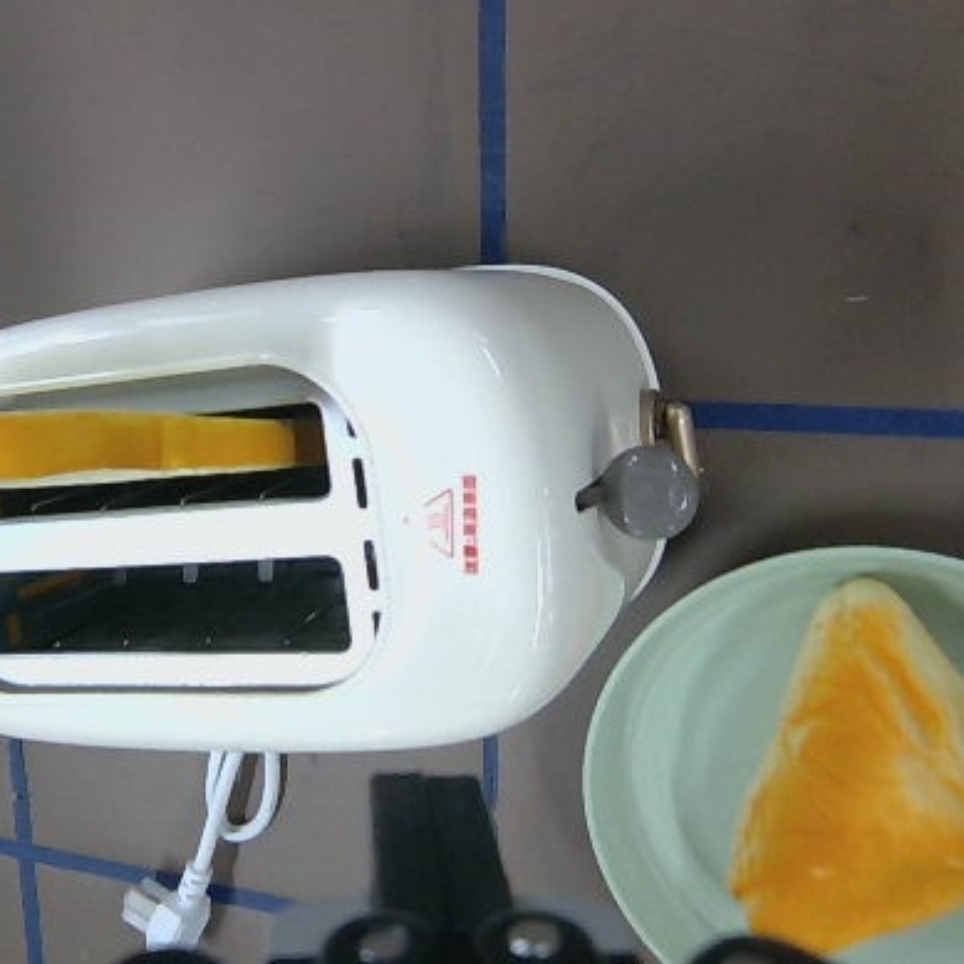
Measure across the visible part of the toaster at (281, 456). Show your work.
Real size ≈ 12.5 cm
Endpoints: (270, 284), (301, 749)
Apparent size = √((301 − 270)² + (749 − 284)²) = 466 px
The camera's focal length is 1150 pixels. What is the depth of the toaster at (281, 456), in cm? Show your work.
Distance from the camera = focal length × real size / apparent size = 1150 × 12.5 / 466 = 30.8 cm
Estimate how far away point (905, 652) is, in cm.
37.2
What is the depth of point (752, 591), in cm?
40.4
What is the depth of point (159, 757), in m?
0.54
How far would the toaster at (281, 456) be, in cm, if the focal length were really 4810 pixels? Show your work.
Distance from the camera = focal length × real size / apparent size = 4810 × 12.5 / 466 = 129.0 cm
